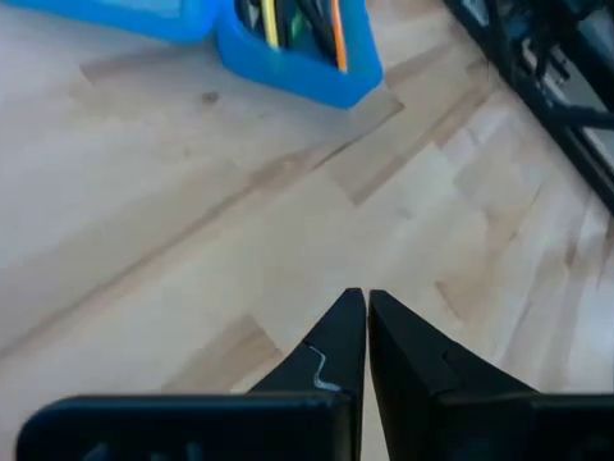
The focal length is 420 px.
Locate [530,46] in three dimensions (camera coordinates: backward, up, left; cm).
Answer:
(-60.3, 27.6, -33.6)

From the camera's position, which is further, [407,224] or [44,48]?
[407,224]

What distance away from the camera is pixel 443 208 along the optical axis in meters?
0.39

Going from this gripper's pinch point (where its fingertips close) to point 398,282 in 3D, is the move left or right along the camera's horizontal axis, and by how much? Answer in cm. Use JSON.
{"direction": "right", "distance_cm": 5.5}

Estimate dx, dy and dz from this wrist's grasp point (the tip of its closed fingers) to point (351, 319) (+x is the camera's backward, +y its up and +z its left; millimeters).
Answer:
(25, 2, 7)

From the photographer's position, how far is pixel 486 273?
37.9cm

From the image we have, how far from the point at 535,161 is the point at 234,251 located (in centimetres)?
46.0

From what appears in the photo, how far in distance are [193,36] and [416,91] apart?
0.26 metres

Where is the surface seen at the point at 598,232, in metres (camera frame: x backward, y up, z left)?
(-0.551, -0.003, -0.406)

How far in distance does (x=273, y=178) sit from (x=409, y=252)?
0.13m

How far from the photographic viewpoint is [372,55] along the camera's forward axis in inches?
14.29

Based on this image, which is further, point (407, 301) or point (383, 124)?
point (383, 124)

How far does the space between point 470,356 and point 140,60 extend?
0.29m

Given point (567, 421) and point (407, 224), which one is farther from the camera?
point (407, 224)

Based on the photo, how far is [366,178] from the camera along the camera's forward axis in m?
0.35

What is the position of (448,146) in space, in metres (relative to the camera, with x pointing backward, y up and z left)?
(-0.437, 0.090, -0.152)

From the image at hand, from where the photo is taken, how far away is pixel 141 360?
206mm

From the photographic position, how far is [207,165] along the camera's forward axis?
27.3cm

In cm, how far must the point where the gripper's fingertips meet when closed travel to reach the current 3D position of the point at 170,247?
15.8

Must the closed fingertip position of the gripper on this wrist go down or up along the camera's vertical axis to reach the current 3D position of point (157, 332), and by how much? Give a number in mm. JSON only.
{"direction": "down", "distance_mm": 32}

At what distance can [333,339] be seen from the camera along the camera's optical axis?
0.246 feet

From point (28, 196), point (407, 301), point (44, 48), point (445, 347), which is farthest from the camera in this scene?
point (407, 301)

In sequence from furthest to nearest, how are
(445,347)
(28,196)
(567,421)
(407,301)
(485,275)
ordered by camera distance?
(485,275), (407,301), (28,196), (445,347), (567,421)

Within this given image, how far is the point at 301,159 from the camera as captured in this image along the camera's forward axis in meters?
0.32

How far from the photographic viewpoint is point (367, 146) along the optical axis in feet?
1.20

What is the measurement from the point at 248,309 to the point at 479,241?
0.25 meters

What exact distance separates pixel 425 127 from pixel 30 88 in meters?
0.34
